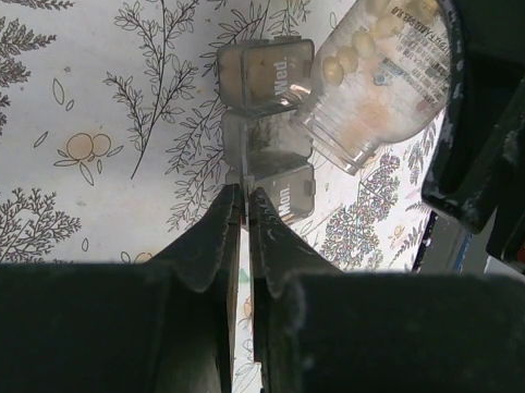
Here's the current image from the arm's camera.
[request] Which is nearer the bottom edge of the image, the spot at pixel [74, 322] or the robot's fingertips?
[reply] The spot at pixel [74, 322]
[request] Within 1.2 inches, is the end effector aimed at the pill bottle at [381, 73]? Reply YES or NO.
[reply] NO
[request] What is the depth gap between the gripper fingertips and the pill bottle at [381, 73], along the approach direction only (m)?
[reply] Approx. 0.031 meters
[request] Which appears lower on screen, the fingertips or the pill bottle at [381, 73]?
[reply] The fingertips
